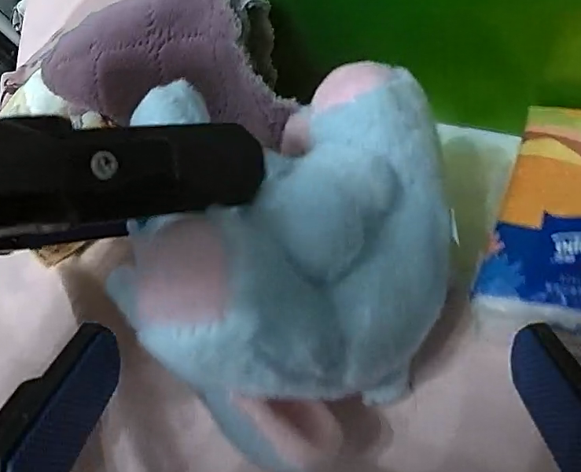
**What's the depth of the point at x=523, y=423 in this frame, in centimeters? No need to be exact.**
~11 centimeters.

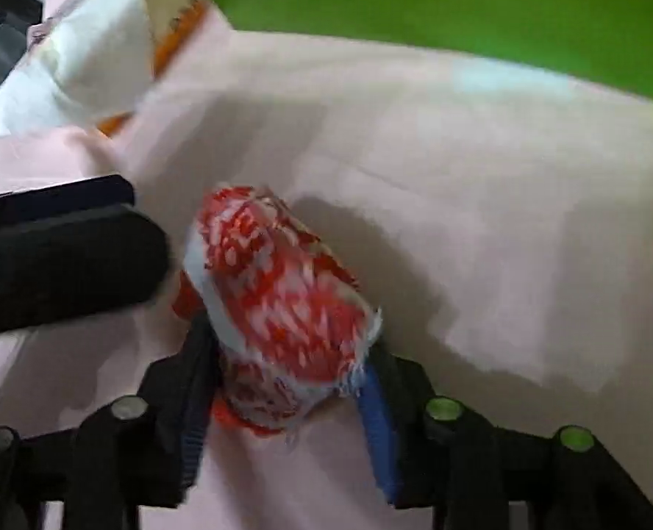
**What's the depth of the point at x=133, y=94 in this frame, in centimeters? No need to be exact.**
~24 centimeters.

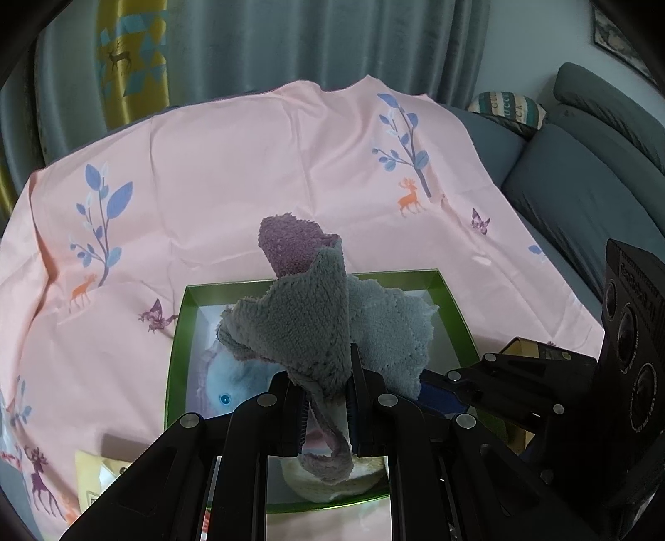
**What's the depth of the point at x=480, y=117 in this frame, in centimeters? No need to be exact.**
~63 centimeters.

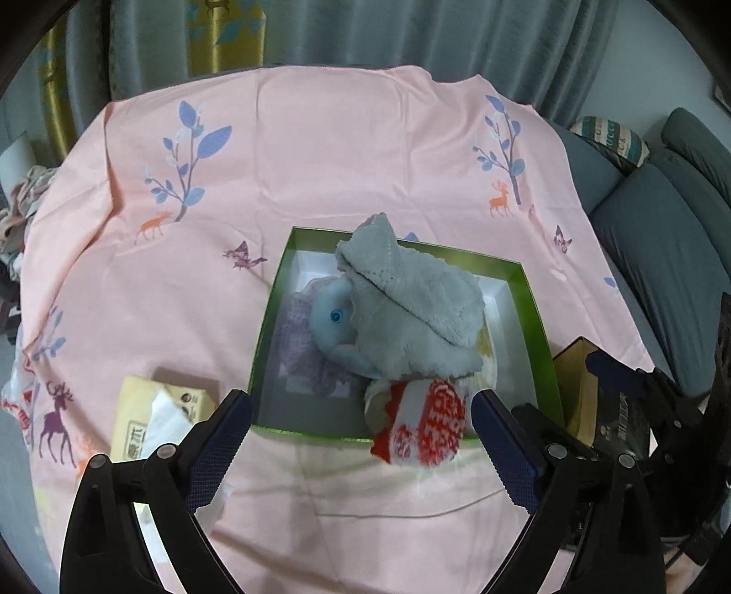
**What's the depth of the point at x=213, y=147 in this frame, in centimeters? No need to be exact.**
~33 centimeters.

